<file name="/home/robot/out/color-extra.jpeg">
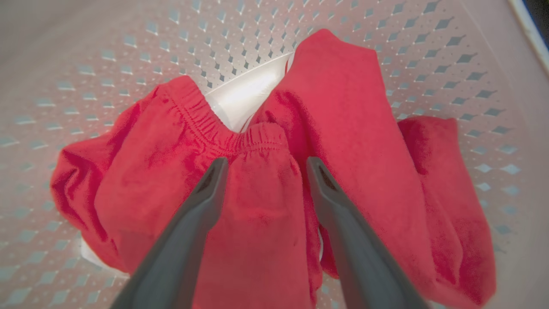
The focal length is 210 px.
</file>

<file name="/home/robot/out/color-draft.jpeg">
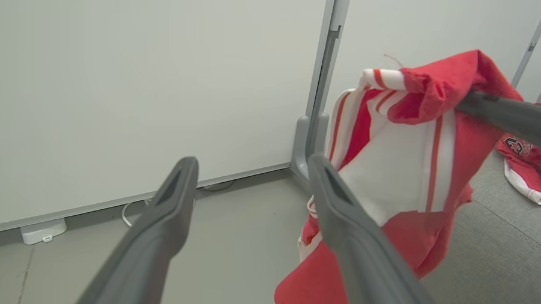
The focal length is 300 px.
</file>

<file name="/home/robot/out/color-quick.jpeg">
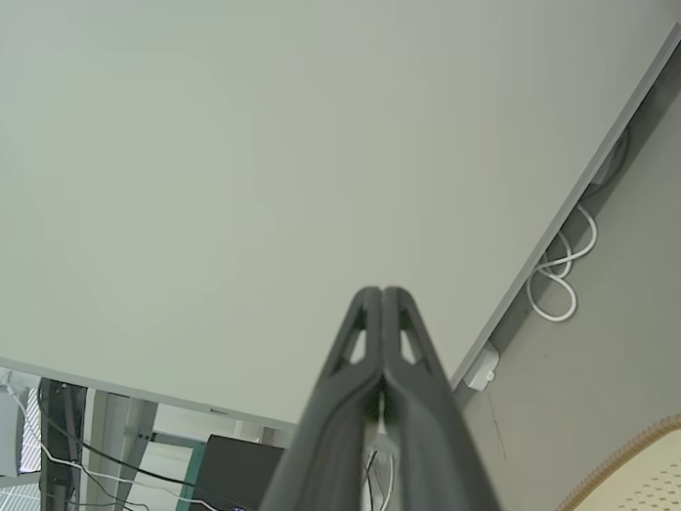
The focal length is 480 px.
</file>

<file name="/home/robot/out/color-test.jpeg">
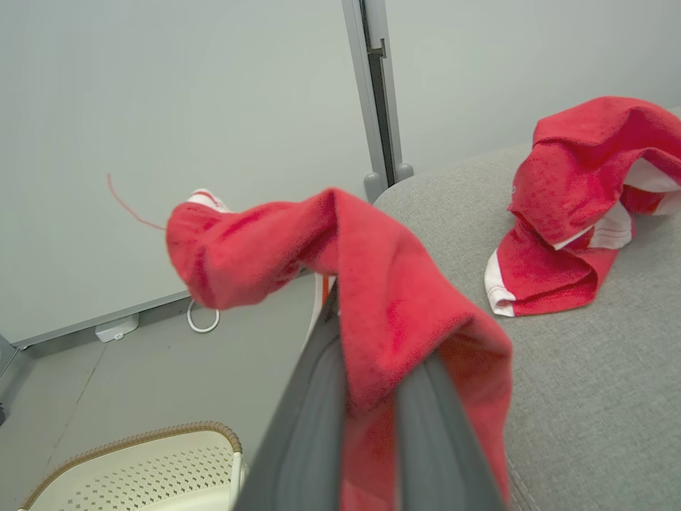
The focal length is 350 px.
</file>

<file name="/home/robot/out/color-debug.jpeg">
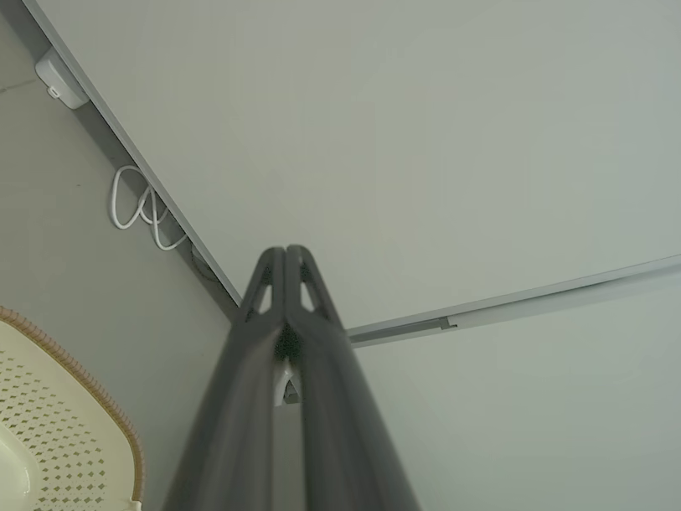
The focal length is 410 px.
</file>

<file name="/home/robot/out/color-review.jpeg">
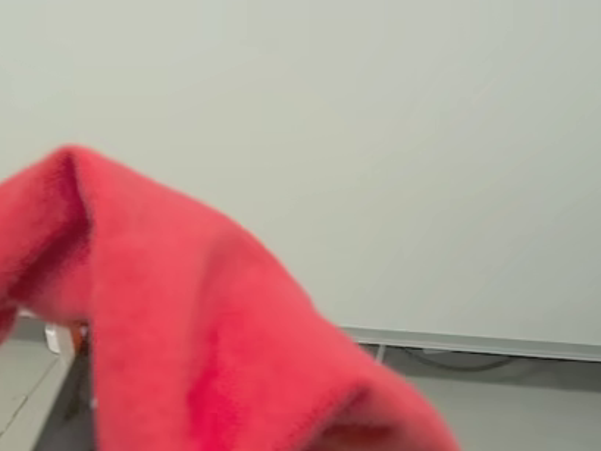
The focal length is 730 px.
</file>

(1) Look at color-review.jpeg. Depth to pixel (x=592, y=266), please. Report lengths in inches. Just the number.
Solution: 28.1
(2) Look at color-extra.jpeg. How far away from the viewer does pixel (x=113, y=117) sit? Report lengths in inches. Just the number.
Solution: 5.5
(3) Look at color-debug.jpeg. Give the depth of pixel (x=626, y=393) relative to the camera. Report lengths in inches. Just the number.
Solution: 41.2
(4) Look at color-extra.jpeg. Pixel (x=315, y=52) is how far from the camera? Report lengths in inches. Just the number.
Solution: 6.5
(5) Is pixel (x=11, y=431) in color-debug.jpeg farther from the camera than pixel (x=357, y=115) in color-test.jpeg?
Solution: No.
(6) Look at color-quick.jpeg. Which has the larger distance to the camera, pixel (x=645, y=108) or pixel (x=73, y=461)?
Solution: pixel (x=73, y=461)
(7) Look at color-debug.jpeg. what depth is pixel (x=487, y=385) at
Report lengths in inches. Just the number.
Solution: 42.0
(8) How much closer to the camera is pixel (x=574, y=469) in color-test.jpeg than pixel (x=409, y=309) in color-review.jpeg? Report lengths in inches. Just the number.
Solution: 23.3
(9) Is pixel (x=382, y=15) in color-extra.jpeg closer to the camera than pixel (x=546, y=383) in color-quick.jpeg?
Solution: Yes.
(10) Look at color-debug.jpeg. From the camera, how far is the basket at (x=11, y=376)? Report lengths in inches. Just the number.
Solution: 15.7
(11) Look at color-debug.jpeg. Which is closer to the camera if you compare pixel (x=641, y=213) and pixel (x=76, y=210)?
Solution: pixel (x=76, y=210)
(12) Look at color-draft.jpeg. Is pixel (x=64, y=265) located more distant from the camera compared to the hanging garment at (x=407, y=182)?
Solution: Yes.
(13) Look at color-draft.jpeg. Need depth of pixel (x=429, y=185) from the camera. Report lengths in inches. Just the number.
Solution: 7.6
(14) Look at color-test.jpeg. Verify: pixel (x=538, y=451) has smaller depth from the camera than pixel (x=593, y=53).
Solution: Yes.
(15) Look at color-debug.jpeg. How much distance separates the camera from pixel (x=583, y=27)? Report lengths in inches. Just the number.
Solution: 22.9
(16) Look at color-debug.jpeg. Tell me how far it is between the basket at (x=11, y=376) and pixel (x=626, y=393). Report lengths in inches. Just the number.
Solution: 48.2
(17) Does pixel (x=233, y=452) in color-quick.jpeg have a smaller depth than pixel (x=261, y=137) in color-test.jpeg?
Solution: No.
